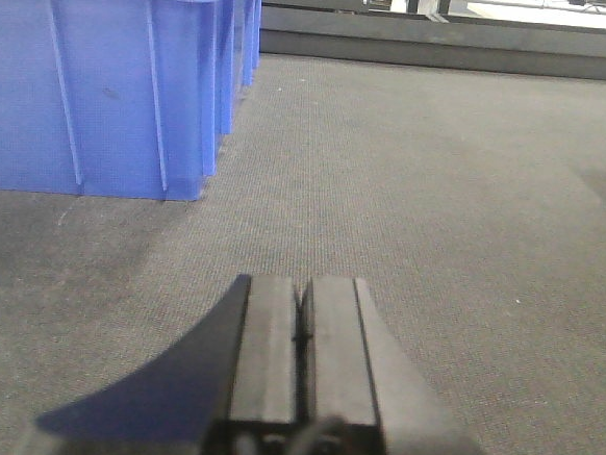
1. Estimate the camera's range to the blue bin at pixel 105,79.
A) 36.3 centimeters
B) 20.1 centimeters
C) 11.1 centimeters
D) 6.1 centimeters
A)
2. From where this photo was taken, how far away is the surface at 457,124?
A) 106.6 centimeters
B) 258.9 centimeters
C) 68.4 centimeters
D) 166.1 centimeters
C)
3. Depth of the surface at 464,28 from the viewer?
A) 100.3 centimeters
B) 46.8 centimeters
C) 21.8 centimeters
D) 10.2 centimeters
A)
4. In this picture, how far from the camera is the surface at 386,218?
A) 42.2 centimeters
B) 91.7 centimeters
A)
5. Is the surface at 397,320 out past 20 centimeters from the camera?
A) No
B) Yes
B)
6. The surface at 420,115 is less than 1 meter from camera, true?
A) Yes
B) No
A)
